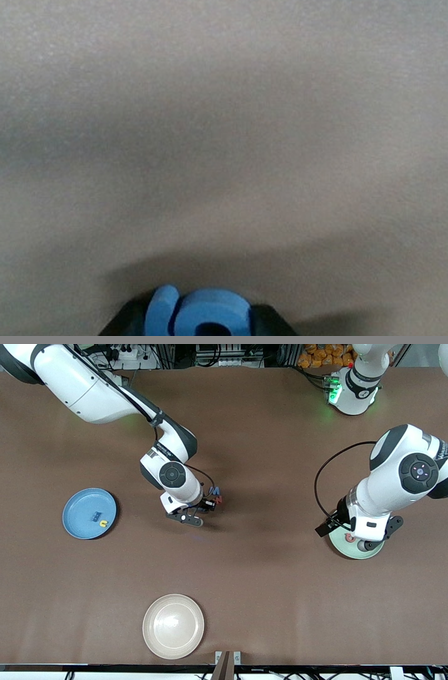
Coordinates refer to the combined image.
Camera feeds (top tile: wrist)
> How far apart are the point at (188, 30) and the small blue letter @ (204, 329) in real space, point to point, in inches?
3.5 in
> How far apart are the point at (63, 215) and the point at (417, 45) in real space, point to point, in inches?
4.4 in
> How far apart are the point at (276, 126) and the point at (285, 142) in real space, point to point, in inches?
0.2 in
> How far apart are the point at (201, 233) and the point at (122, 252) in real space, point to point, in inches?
1.0 in
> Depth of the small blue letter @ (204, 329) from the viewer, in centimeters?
15.3 cm
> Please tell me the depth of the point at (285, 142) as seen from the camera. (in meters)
0.135 m
